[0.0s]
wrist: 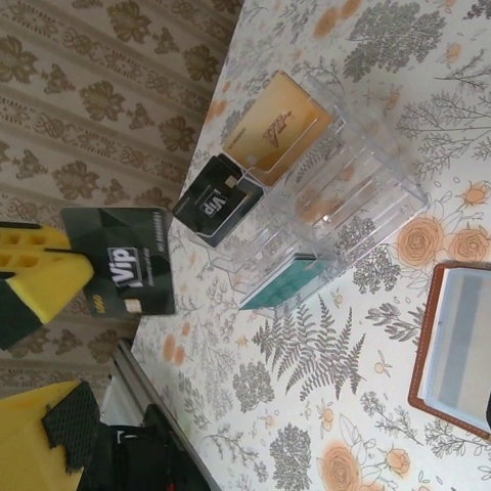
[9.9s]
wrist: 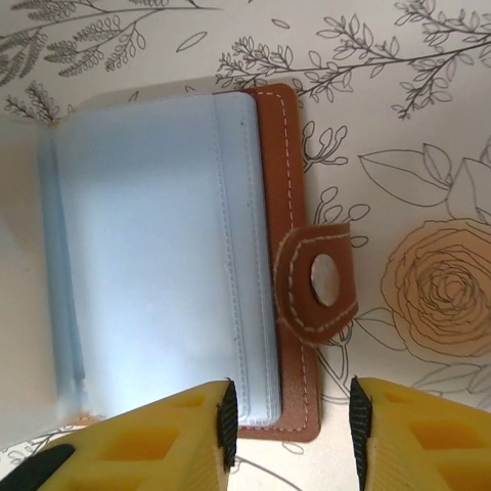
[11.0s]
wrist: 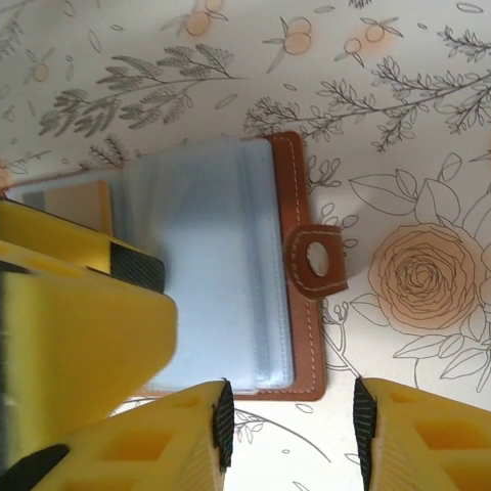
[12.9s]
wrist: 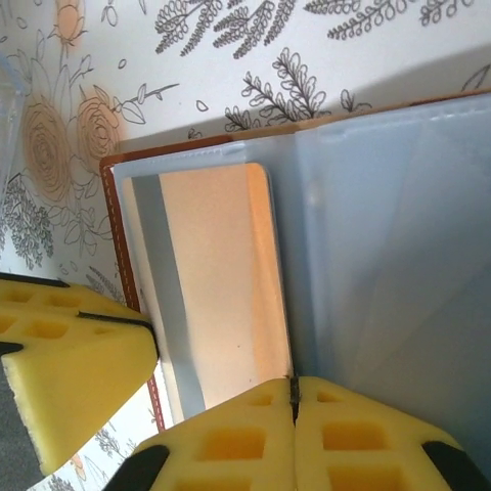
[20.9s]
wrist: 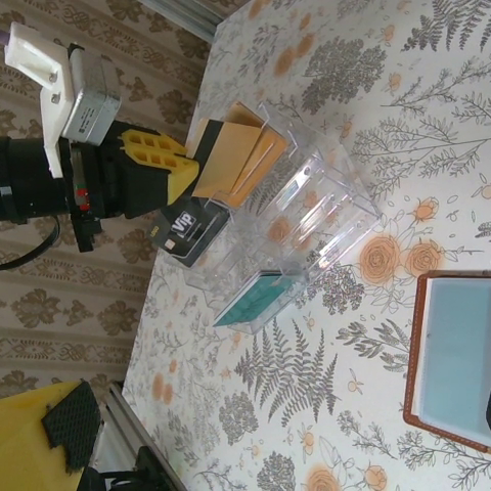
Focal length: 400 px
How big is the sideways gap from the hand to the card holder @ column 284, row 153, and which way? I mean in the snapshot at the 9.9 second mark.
2 mm to the left

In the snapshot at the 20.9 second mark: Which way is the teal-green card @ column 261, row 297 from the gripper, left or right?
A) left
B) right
A

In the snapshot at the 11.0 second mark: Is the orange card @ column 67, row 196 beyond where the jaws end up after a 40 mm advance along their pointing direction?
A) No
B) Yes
B

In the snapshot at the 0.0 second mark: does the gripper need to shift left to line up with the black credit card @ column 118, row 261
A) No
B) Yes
B

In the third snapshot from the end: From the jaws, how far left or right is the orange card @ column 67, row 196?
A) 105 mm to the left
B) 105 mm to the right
A

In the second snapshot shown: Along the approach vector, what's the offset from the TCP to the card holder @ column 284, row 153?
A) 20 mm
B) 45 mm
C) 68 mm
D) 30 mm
B

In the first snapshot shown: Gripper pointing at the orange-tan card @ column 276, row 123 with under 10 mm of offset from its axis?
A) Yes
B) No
B

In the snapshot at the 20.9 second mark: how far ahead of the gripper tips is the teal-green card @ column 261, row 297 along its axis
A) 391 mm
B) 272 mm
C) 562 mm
B

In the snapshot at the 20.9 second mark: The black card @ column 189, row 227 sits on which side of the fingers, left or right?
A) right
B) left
B

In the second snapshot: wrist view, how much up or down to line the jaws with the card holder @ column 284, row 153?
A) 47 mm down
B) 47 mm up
B

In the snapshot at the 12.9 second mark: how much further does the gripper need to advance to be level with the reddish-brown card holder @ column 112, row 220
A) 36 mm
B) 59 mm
B

